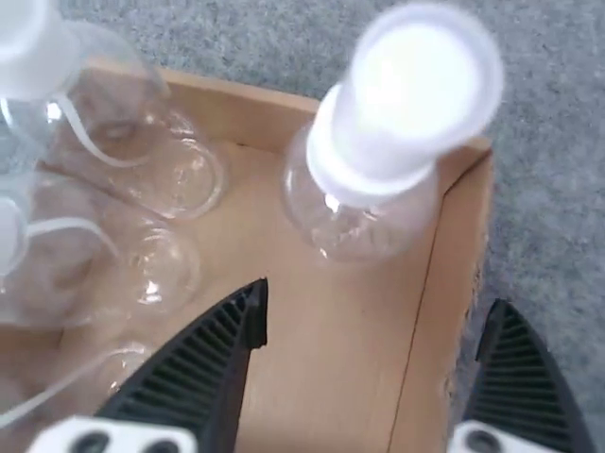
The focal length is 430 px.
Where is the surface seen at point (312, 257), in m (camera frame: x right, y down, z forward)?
(0.001, 0.015, 0.220)

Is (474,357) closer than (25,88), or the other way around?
(25,88)

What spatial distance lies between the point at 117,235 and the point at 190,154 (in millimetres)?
55

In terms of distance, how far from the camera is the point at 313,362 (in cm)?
20.6

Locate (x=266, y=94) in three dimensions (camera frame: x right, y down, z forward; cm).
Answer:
(-1.9, -5.6, 17.9)

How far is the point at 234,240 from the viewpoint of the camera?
0.732ft

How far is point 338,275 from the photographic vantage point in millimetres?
217

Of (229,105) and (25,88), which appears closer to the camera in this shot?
(25,88)

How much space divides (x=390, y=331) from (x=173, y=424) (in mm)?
145

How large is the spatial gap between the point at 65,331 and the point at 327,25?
0.222 meters

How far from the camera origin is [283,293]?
0.216 meters

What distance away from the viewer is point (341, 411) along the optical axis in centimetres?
19.8

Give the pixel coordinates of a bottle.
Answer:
[393, 132]

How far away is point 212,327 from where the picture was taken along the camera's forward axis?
11.0 cm

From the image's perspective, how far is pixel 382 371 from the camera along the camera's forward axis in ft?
0.666

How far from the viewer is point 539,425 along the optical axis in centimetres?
7.8

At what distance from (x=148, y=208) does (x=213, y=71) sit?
9.3 cm

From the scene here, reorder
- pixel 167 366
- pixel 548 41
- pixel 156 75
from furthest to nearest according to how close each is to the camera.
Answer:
pixel 548 41, pixel 156 75, pixel 167 366
